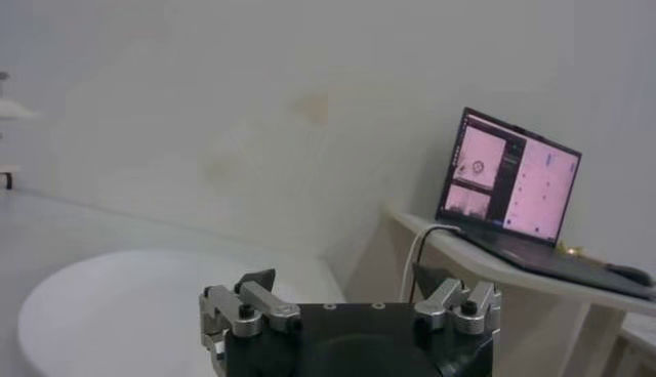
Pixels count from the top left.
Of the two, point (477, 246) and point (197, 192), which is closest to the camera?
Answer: Point (477, 246) is closer to the camera.
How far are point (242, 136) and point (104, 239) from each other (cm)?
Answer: Around 32.0 centimeters, point to point.
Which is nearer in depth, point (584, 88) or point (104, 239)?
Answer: Point (104, 239), by the look of it.
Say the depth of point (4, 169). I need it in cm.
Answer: That's 62.9 centimeters.
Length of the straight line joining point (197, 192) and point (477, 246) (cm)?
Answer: That's roughly 56.6 centimeters.
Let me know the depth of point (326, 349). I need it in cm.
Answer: Looks like 13.7 centimeters.
